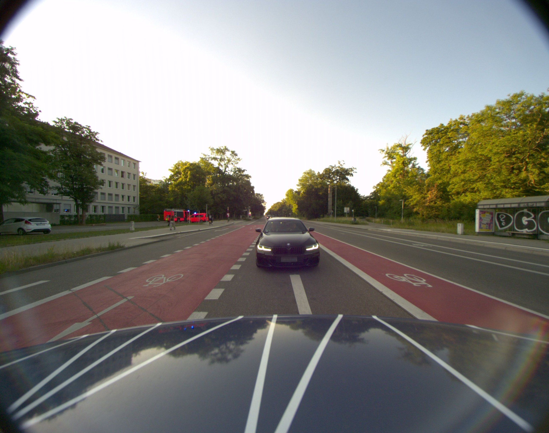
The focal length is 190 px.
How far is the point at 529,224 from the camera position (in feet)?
45.2

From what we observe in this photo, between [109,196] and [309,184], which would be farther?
[309,184]

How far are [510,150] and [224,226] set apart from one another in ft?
125

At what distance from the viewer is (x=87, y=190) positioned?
31.1 metres

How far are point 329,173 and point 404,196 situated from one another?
3261cm

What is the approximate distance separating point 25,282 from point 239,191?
170 feet

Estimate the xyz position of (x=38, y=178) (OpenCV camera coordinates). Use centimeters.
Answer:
(-1998, -340, 1626)

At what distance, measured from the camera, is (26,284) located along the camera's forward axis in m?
5.14

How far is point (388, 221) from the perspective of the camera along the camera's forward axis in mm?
39991

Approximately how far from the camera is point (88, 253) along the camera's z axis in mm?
8180

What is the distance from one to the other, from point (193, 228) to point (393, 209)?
45.2m

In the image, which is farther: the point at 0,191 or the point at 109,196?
the point at 109,196

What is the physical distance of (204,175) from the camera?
59.8 meters

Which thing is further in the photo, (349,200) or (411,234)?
(349,200)

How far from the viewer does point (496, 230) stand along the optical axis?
16.0m

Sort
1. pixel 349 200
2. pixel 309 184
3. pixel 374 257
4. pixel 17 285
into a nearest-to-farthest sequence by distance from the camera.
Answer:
pixel 17 285
pixel 374 257
pixel 349 200
pixel 309 184

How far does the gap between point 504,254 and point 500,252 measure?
809 millimetres

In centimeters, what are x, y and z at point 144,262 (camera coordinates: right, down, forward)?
(-506, 168, 745)

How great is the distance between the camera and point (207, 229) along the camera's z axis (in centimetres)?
2301

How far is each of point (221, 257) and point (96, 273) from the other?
12.6 feet

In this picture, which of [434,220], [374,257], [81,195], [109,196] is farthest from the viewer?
[109,196]

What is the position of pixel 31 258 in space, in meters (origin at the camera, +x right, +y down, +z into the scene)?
(-8.32, 1.36, 6.56)

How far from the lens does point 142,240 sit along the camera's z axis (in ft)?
42.9
